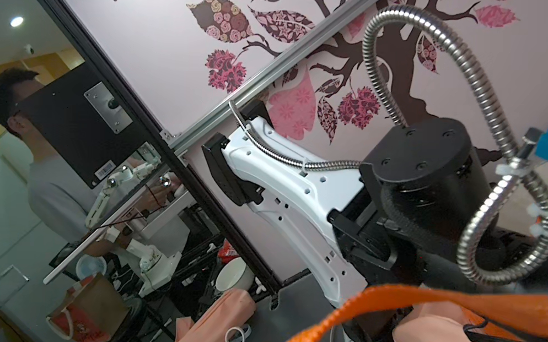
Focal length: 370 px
How much is the distance from the spot at (426, 80) to the black screen at (73, 126)? around 77.2 cm
How much is the distance from the spot at (214, 337) to the spot at (212, 261)? around 55.8 cm
How much is the distance from the spot at (530, 243) to the spot at (517, 0)? around 64.0 cm
How much is the distance from the spot at (451, 249) to the spot at (264, 269)? around 74.7 cm
Estimate the distance from the camera to the spot at (530, 243). around 21.9 cm
Camera-wise, the black screen at (73, 126) or the spot at (451, 249), which is closer? the spot at (451, 249)
Next: the spot at (212, 261) or the spot at (264, 269), which is closer to the camera? the spot at (264, 269)
